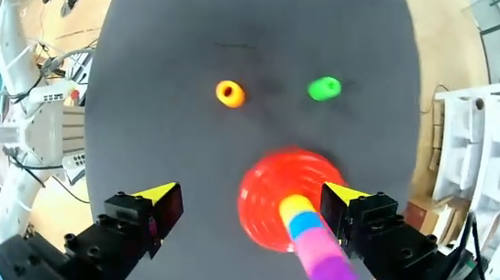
[request] If the green cylinder located at (325, 88) were stacked directly on top of the orange cylinder located at (228, 91), which way would the green cylinder located at (325, 88) have to shift sideways in the image: right or left?
A) right
B) left
[reply] B
[request] To stack the orange cylinder located at (228, 91) on top of the green cylinder located at (325, 88), which way across the picture must the orange cylinder located at (228, 91) be moved, left or right?
A) left
B) right
[reply] B
